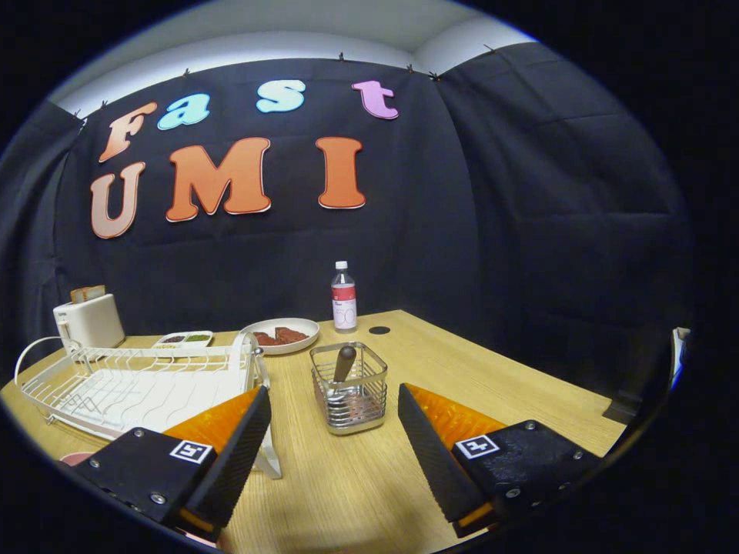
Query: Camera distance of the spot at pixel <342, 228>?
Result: 0.772m
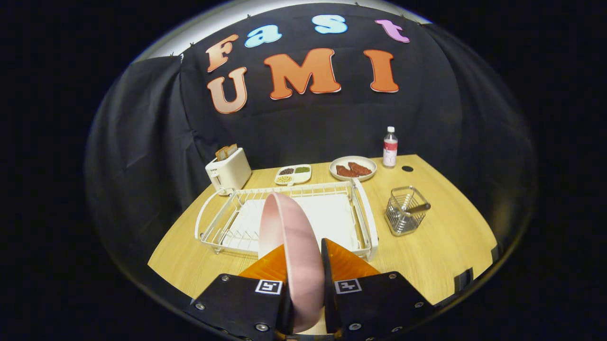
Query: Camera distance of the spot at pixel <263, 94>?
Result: 0.668m
